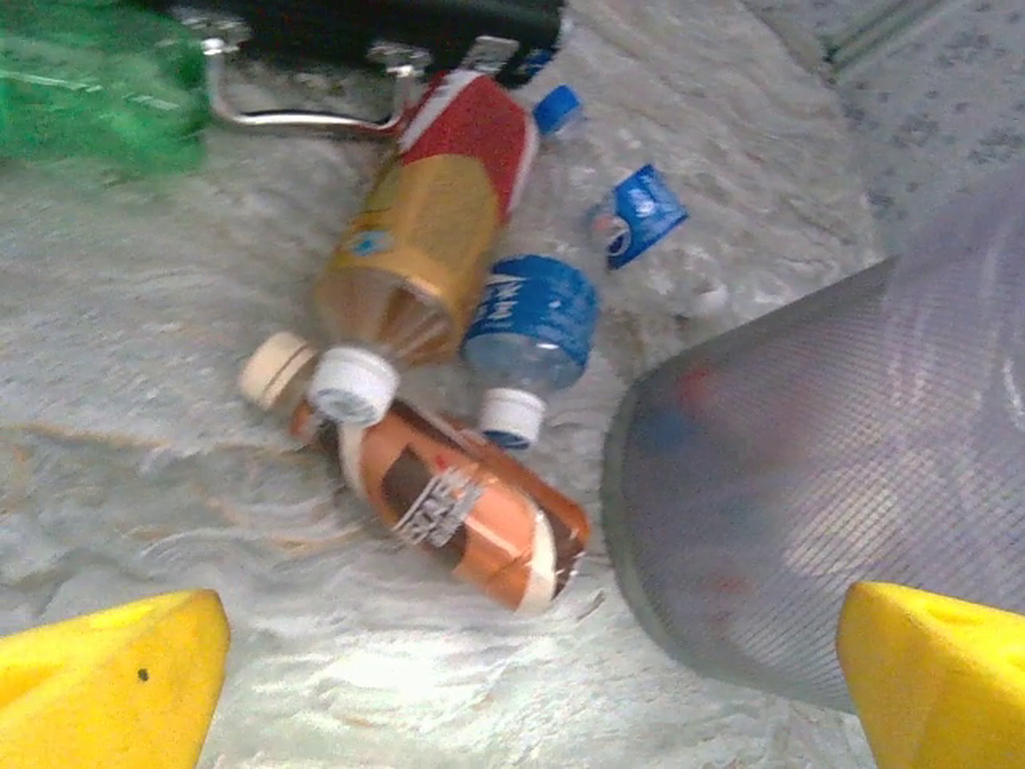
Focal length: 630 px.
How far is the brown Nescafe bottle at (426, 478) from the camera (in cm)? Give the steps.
True span ~ 16.0 cm
Endpoints: (248, 361), (572, 574)
Span in the image = sqrt((572 - 248)**2 + (574 - 361)**2) = 388 px
Distance from the camera = focal length * true span / span in the image = 630 * 16.0 / 388 = 26.0 cm
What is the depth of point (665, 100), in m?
0.50
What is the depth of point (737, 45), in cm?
59.2
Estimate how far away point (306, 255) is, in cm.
30.5
